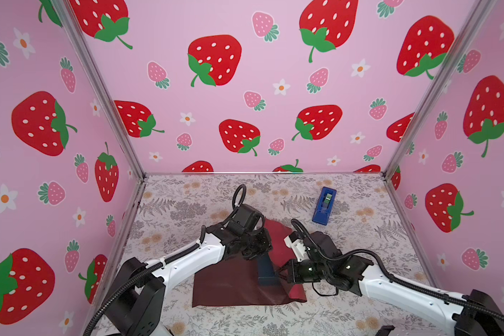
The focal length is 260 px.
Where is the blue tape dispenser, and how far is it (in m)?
(322, 211), 1.020 m
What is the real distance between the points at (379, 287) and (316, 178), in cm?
74.6
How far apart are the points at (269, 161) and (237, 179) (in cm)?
17.1
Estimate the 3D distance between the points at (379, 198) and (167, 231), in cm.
92.3
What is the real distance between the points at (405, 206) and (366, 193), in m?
0.178
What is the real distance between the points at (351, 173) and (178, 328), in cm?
99.0
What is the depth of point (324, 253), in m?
0.625
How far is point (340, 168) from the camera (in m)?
1.266
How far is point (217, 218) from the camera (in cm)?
108.4
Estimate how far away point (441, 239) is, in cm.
92.8
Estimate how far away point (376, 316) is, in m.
0.835
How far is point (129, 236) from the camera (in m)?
1.031
